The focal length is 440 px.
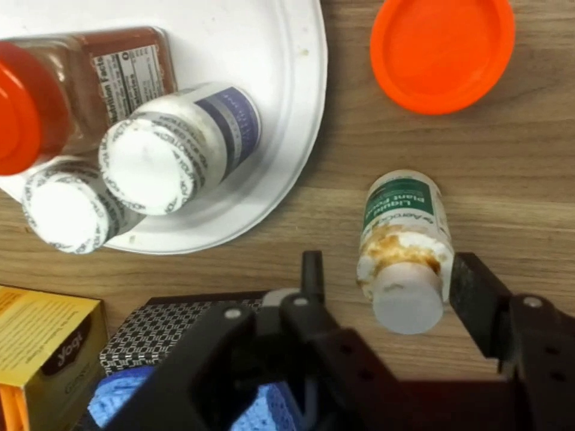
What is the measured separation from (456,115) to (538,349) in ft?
0.504

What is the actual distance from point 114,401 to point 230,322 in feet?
0.557

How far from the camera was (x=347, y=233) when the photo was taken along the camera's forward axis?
26.3cm

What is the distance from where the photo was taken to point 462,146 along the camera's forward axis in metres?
0.227

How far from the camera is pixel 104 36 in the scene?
0.187 metres

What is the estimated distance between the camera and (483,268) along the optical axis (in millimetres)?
145

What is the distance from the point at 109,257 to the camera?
31.0cm

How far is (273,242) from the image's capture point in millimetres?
277

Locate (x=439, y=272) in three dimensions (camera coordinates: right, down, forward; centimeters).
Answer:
(6.1, 2.3, 17.2)

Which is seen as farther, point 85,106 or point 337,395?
point 85,106

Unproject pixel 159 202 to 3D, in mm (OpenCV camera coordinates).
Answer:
(-51, -5, 178)

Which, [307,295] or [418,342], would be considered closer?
[307,295]

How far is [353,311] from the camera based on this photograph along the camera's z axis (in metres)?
0.288

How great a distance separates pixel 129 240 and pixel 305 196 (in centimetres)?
11.1

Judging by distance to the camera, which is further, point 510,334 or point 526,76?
point 526,76

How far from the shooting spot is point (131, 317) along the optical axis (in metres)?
0.293

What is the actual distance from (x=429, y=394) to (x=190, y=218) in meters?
0.196
